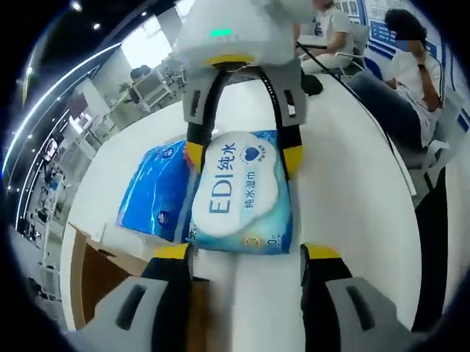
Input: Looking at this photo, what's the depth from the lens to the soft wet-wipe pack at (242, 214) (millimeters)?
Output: Around 117 mm.
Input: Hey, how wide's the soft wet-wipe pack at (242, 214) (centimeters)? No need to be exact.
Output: Around 8 cm across.
